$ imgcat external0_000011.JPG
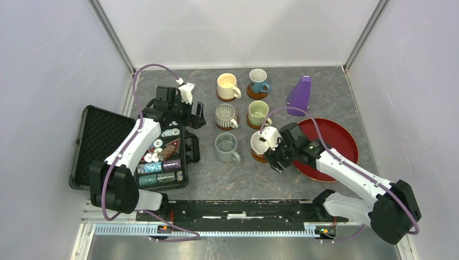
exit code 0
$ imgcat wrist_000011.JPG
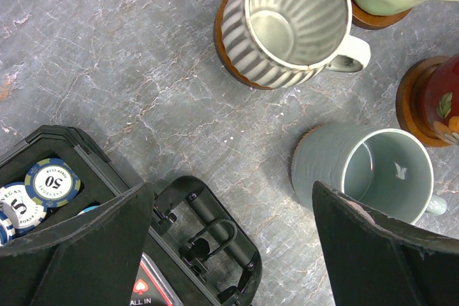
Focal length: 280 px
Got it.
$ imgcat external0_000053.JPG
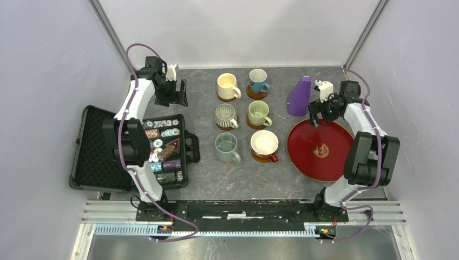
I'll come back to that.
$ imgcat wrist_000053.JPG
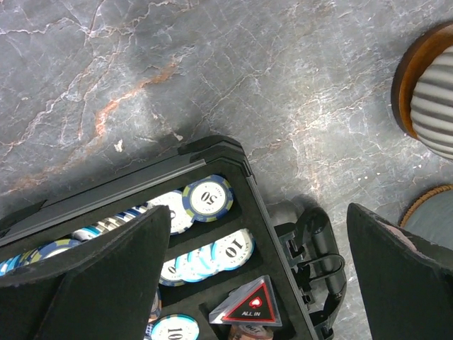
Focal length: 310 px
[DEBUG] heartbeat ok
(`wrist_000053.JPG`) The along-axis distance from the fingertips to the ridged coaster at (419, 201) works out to 101 millimetres.
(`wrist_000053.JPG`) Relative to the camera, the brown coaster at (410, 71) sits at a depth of 258 millimetres.
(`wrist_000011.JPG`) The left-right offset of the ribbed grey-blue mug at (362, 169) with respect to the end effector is 147 millimetres to the right.
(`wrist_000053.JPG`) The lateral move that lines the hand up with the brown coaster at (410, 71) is 130 millimetres to the right.
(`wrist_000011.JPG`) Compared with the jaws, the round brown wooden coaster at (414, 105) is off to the right.
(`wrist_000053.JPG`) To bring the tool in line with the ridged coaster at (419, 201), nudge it right.
